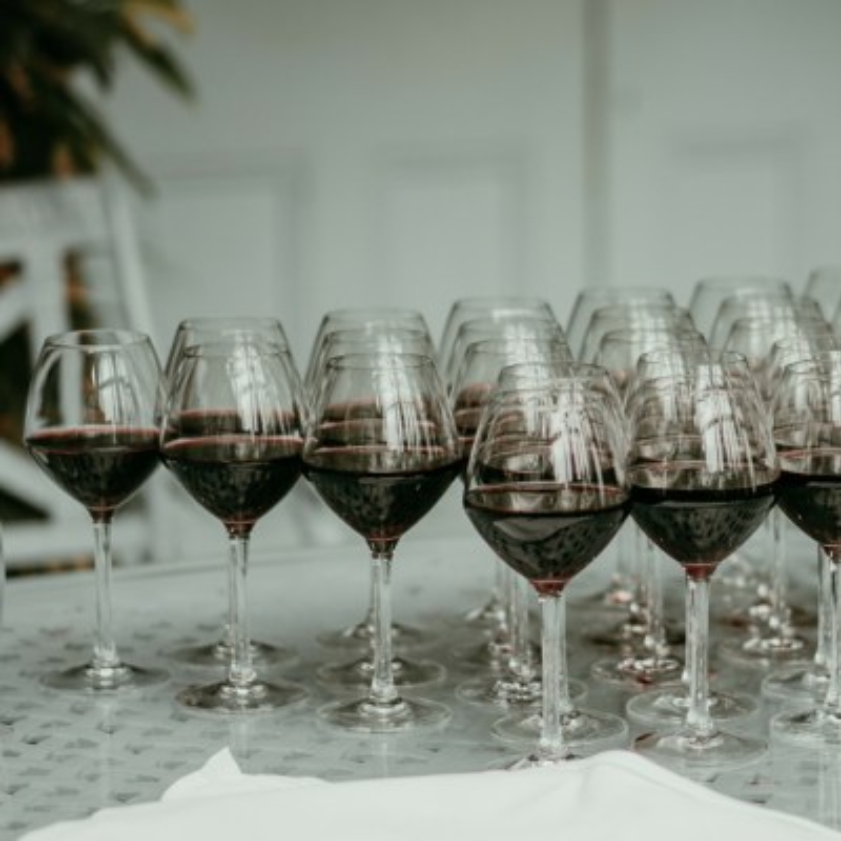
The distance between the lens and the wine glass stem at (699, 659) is 178 centimeters.
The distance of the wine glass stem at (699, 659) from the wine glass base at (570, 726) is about 9 centimeters.
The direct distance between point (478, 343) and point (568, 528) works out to 24 centimeters.
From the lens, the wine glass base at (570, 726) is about 181 centimeters away.
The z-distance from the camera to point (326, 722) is 182 centimeters.
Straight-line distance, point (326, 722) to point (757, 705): 25 centimeters.
